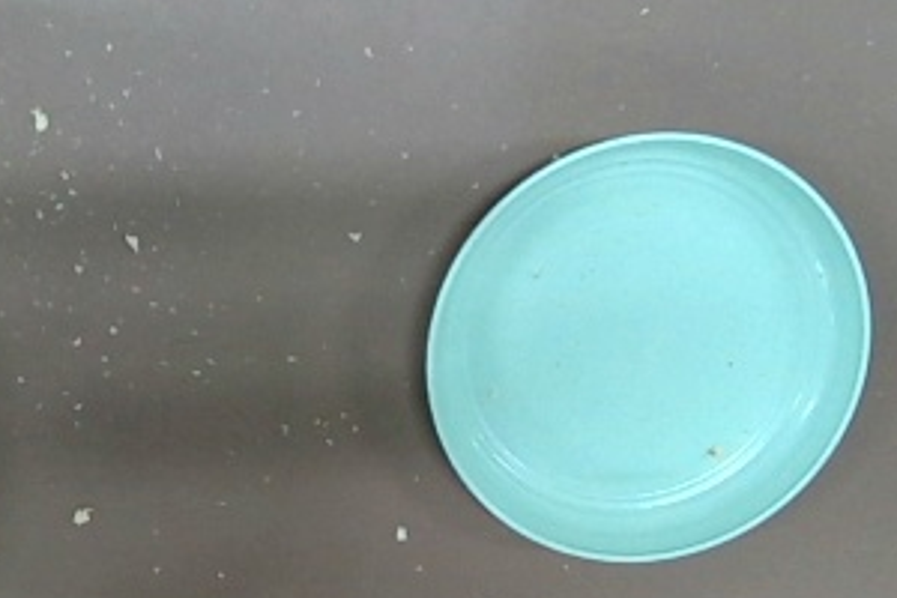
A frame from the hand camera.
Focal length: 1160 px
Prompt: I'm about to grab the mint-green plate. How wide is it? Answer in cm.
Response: 19.9 cm

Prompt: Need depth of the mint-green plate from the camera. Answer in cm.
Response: 53.0 cm

